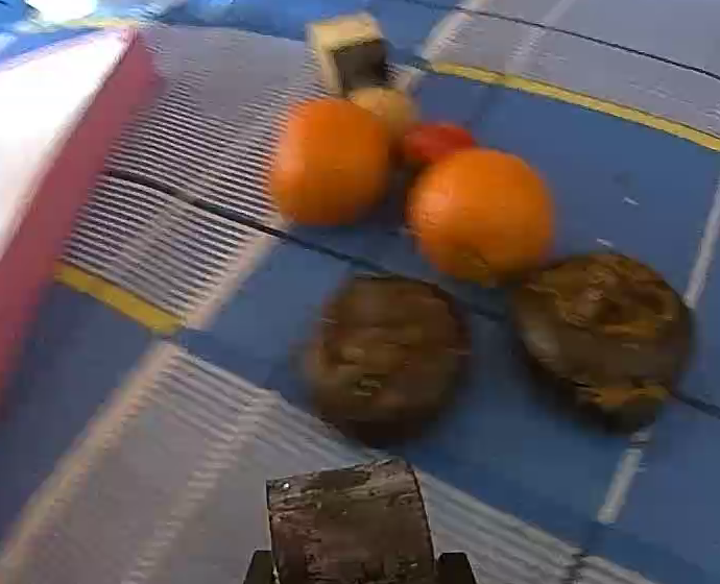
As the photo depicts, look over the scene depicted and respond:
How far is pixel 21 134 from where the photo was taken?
0.959ft

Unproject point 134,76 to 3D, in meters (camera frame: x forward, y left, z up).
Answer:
(0.272, 0.102, 0.102)

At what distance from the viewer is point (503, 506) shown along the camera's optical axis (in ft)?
0.48

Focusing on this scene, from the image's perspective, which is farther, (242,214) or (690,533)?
(242,214)

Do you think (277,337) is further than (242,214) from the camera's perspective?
No

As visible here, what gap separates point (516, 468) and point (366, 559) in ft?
0.21

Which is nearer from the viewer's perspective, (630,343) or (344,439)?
(630,343)

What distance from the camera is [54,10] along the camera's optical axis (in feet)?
1.32

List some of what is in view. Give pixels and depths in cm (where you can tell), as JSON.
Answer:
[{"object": "small red fruit", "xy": [433, 143]}, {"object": "dark cut chunk", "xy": [352, 566], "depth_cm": 10.1}]

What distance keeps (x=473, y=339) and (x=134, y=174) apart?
0.15 m

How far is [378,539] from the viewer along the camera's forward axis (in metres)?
0.10

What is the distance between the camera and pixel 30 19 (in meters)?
0.42

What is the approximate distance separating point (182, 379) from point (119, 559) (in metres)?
0.06

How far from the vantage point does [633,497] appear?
142 mm

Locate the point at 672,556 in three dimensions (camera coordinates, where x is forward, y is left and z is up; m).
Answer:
(0.130, -0.075, -0.060)

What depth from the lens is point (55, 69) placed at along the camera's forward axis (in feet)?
0.95

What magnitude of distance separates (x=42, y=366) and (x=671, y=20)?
1.011 ft

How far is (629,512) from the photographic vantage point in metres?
0.14
